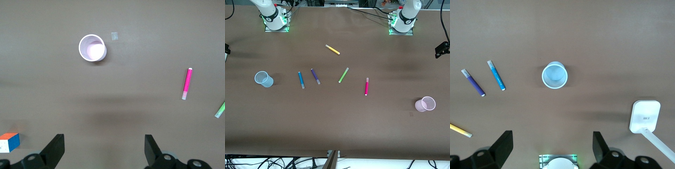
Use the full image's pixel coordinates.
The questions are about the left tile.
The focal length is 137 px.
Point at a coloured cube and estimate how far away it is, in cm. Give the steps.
Location: (9, 142)
Opposite edges: (10, 132), (10, 152)
Size in pixels = 152 - 132 = 20 px
True size: about 8.3 cm
Distance = focal length * true size / size in pixels = 137 * 8.3 / 20 = 56.9 cm
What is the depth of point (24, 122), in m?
0.621
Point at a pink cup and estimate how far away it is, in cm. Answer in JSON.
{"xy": [92, 47], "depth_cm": 55.2}
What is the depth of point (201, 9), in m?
0.508
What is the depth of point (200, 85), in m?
0.553
